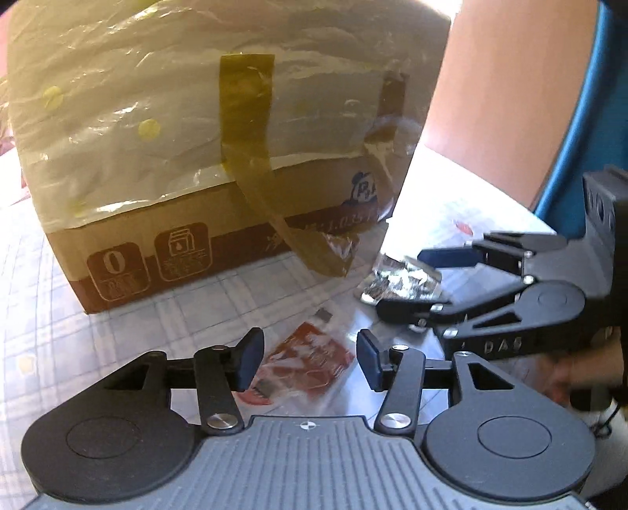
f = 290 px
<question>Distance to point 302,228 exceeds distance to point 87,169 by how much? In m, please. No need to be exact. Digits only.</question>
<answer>0.13</answer>
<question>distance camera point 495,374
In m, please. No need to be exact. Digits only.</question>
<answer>0.07</answer>
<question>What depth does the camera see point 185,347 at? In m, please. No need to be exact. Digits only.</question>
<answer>0.18</answer>
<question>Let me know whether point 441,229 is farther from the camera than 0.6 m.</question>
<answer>no</answer>
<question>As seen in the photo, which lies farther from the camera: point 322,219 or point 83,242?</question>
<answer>point 322,219</answer>
